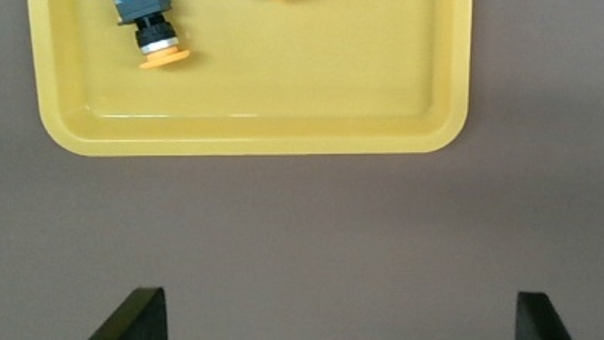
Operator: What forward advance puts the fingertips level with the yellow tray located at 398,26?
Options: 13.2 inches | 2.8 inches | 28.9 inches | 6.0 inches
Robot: 13.2 inches
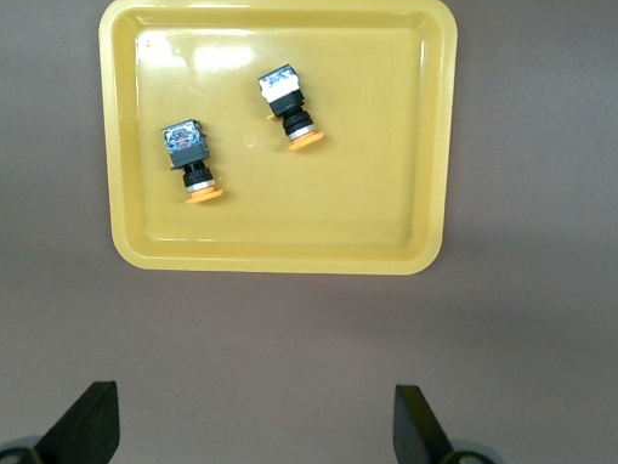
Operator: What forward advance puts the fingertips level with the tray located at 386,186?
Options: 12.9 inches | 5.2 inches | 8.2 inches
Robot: 12.9 inches
